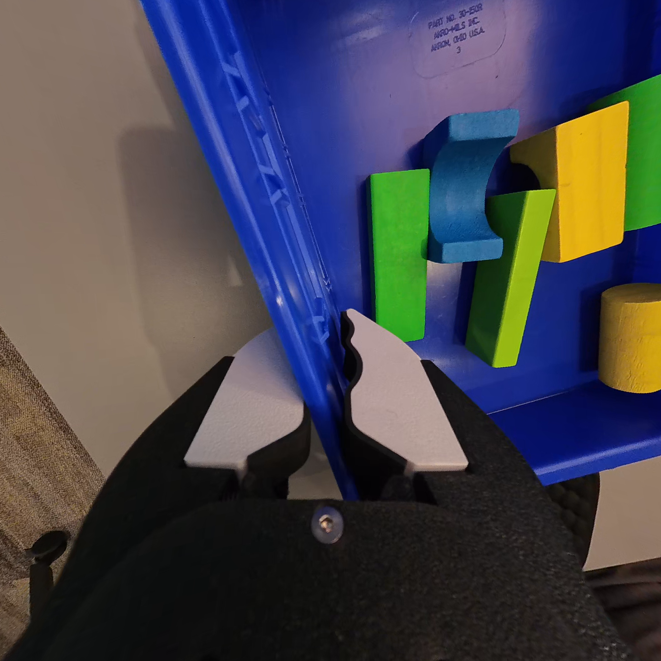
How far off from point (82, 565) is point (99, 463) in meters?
0.210

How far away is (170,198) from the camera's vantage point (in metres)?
0.147

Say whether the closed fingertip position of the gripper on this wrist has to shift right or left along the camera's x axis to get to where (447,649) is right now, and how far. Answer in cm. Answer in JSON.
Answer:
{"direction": "right", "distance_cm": 1.6}

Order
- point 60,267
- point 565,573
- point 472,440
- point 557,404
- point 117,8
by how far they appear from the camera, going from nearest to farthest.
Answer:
point 565,573
point 472,440
point 117,8
point 60,267
point 557,404

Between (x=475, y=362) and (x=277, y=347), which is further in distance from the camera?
(x=475, y=362)

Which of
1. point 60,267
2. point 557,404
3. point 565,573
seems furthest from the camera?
point 557,404

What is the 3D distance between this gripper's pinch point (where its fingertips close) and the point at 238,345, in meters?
0.070

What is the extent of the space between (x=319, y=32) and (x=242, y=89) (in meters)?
0.077

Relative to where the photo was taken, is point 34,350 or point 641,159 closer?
point 641,159

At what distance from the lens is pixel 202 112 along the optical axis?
59 millimetres

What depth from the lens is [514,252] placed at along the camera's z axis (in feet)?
0.443

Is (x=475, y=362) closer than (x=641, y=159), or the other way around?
(x=641, y=159)

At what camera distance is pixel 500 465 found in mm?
64

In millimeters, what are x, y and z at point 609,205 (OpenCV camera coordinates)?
(131, -59, 130)

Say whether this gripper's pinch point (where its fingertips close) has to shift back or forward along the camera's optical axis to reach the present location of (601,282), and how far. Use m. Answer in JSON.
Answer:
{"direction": "forward", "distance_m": 0.029}

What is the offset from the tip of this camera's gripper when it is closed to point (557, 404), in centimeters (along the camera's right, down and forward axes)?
(15.8, 5.9, 4.8)

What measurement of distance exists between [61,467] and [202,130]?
1577mm

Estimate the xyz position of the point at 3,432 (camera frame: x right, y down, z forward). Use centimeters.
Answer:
(-121.3, 37.7, 102.8)

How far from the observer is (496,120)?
4.57 inches

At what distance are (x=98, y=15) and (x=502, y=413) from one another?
30.7 centimetres

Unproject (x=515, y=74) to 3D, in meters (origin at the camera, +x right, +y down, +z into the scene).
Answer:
(0.090, -0.125, 0.135)

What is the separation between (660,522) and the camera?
262mm

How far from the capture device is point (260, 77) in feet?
0.419

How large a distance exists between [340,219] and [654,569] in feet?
1.851

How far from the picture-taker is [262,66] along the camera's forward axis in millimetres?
128

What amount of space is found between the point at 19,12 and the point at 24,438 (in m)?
1.475

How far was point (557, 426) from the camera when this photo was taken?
179 mm
